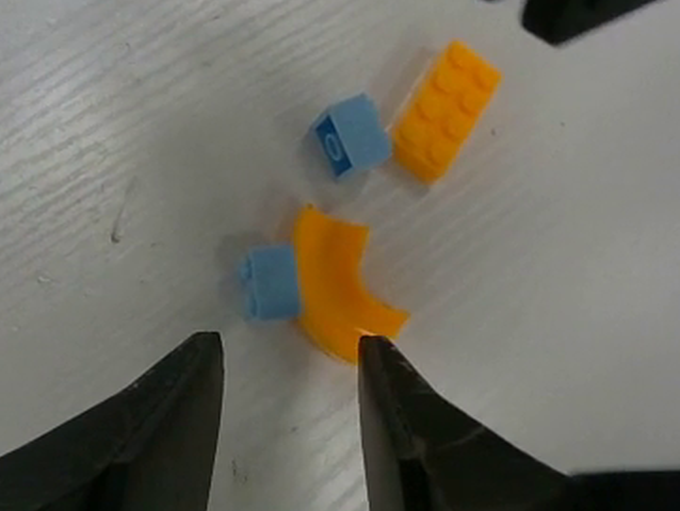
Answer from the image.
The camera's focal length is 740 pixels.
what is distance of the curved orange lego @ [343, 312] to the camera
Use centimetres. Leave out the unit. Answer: 17.1
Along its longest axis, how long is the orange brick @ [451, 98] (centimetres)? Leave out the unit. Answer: 3.4
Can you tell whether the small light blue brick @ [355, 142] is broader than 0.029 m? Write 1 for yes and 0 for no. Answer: 0
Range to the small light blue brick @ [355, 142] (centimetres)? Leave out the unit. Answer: 16.8
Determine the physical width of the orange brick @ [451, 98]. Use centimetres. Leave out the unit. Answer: 1.6
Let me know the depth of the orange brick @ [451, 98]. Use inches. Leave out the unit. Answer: 7.1
